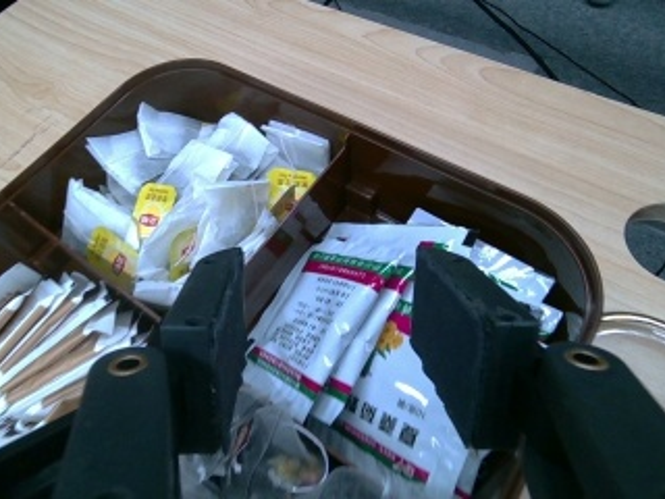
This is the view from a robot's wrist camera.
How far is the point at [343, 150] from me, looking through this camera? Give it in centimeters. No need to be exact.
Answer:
22 centimeters
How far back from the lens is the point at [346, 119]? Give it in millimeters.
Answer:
222 millimeters
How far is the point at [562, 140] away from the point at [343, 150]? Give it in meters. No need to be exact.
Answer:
0.15 meters
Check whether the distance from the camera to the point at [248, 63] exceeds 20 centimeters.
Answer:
Yes
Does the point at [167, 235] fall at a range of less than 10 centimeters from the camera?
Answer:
No
